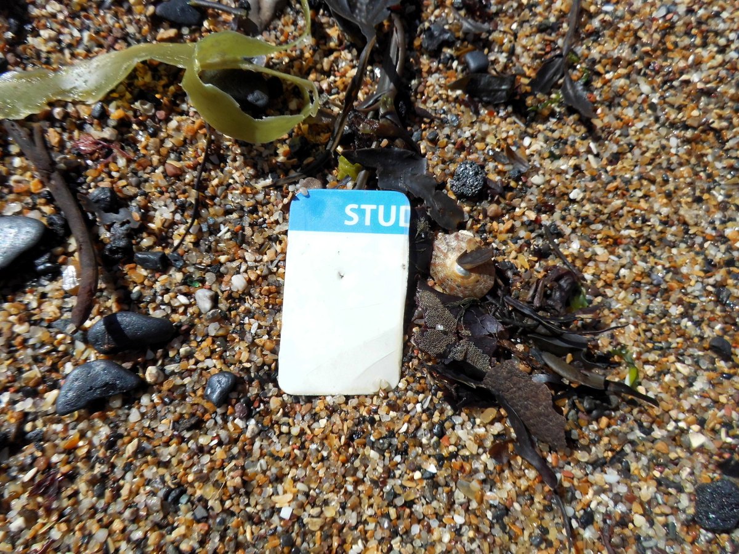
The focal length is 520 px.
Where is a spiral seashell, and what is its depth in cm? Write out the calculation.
Position in the image: (458, 273)
Edges: (436, 236), (484, 294)
Span in the image = √((484 − 436)² + (294 − 236)²) = 75 px
Real span ≈ 3.1 cm
Distance from the camera = focal length × real span ÷ span in the image = 520 × 3.1 ÷ 75 = 21.5 cm
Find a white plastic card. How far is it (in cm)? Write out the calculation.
Position in the image: (344, 292)
Edges: (332, 394), (356, 191)
Span in the image = √((356 − 332)² + (394 − 191)²) = 204 px
Real span ≈ 8.5 cm
Distance from the camera = focal length × real span ÷ span in the image = 520 × 8.5 ÷ 204 = 21.7 cm
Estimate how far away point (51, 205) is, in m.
0.213
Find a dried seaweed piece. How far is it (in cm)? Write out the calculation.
Position in the image: (409, 180)
Edges: (347, 151), (462, 217)
Span in the image = √((462 − 347)² + (217 − 151)²) = 133 px
Real span ≈ 5.8 cm
Distance from the camera = focal length × real span ÷ span in the image = 520 × 5.8 ÷ 133 = 22.7 cm
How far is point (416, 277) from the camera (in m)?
0.224
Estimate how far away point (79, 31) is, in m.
0.225
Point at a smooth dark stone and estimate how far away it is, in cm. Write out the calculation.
Position in the image: (129, 332)
Edges: (87, 336), (173, 327)
Span in the image = √((173 − 87)² + (336 − 327)²) = 86 px
Real span ≈ 3.4 cm
Distance from the camera = focal length × real span ÷ span in the image = 520 × 3.4 ÷ 86 = 20.6 cm
